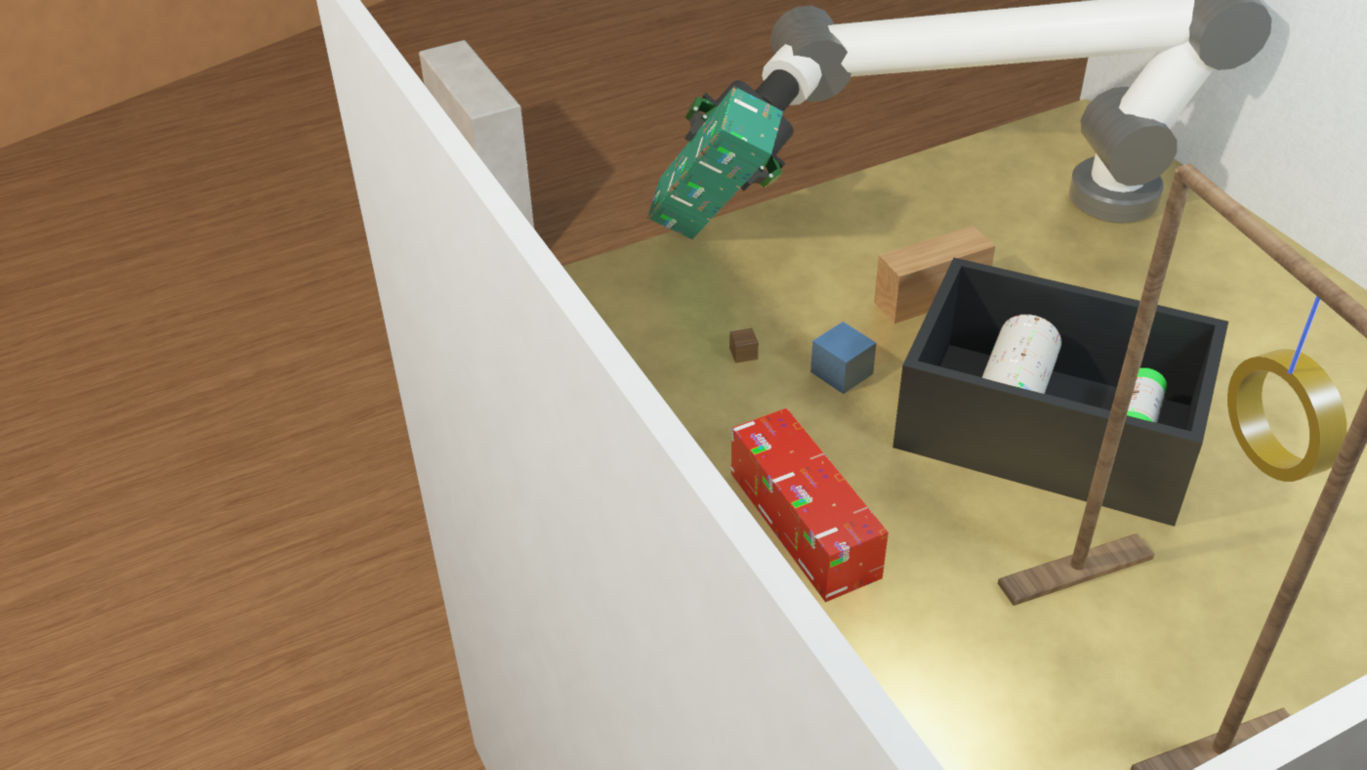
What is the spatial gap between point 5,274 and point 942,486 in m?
2.69

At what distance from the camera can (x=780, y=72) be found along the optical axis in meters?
1.75

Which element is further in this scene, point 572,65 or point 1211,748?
point 572,65

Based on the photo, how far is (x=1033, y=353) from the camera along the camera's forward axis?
1.45 m

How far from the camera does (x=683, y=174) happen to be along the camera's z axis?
1.66 meters

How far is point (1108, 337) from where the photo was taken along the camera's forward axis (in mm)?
1511

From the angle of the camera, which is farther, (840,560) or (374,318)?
(374,318)

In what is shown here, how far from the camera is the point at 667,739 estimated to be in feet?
3.54

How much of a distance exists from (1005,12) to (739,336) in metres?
0.55

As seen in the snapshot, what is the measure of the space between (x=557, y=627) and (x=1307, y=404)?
0.71 m

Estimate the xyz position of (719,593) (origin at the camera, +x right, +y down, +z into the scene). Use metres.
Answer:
(0.022, 0.129, 0.841)

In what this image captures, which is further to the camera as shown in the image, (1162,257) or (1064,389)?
(1064,389)

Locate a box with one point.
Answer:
(715,163)

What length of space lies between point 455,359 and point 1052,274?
78.6 centimetres

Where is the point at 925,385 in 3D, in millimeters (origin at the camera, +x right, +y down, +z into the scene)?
(251, 1, 1412)

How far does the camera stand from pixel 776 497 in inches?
53.54

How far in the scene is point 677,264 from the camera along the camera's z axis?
1.74 meters

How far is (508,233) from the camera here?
1.02 meters
